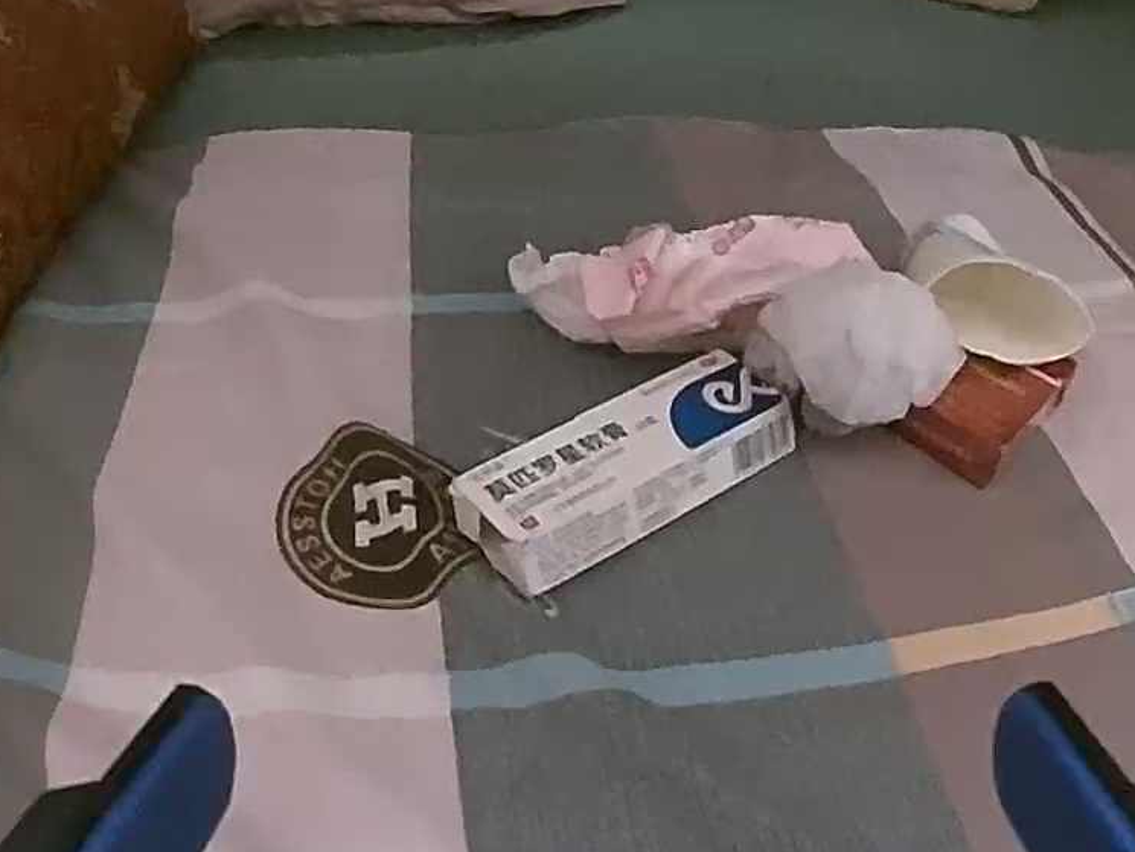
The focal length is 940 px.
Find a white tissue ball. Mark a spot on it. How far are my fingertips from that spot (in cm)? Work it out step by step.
Where the fingertips would meet: at (609, 680), depth ≈ 13.1 cm
White tissue ball: at (855, 352), depth ≈ 33.7 cm
Forward = object depth - fingertip depth = 33.7 - 13.1 = 20.6 cm
Right of the fingertips ≈ 9.0 cm
Down from the fingertips ≈ -6.5 cm
Straight-line distance = sqrt(forward^2 + right^2 + down^2) = sqrt(20.6^2 + 9.0^2 + (-6.5)^2) = 23.4 cm
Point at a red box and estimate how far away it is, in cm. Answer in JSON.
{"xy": [984, 413], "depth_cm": 36.8}
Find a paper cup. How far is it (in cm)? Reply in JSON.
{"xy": [1000, 307], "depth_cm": 38.6}
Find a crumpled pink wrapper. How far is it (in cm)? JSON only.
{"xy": [695, 276], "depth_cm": 38.3}
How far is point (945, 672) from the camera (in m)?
0.300
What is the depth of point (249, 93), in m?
0.591
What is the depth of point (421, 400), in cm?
37.7
